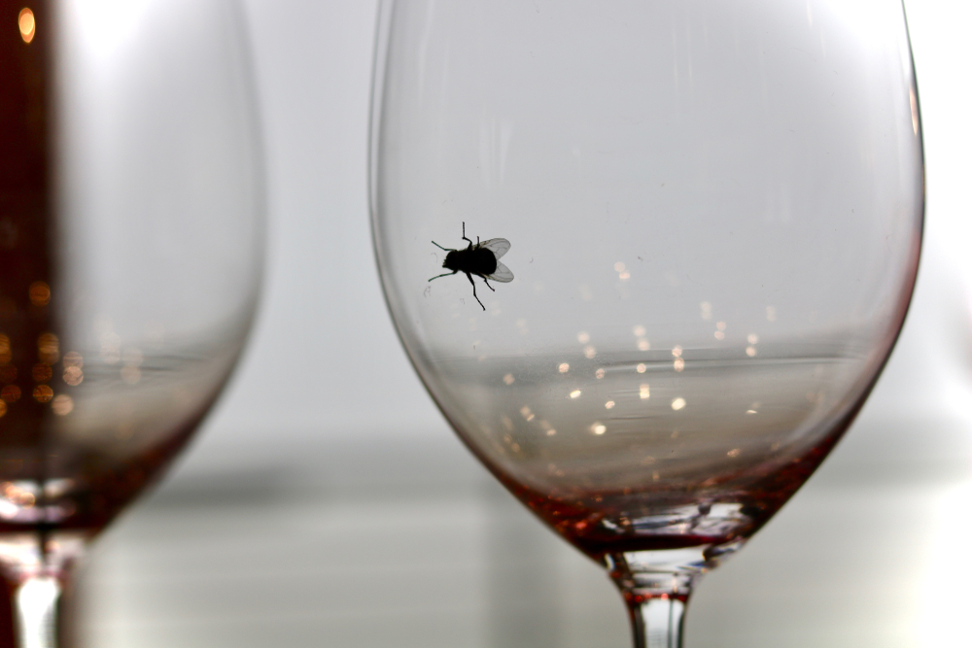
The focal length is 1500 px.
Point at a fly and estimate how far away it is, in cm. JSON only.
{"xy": [478, 261], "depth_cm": 20.1}
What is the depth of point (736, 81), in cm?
19.4
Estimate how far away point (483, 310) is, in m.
0.203
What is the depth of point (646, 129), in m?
0.195
